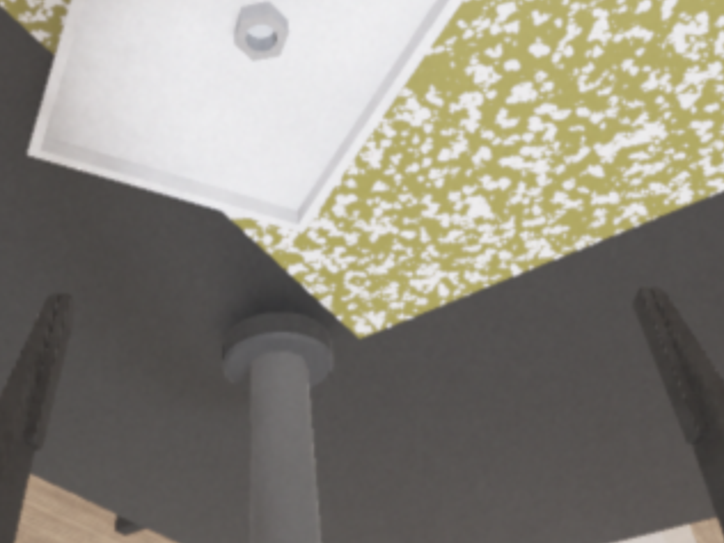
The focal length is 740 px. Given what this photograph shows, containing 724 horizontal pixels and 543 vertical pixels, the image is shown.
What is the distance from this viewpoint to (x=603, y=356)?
682 millimetres

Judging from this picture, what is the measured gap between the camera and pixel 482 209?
1.689 feet

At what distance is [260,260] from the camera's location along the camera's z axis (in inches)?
20.94

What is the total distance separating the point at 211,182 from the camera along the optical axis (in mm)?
461

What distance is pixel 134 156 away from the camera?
43.7 cm

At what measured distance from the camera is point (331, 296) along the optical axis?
571 mm

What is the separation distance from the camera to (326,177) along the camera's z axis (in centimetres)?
45.8

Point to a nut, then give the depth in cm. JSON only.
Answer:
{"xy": [262, 44], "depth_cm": 38.1}
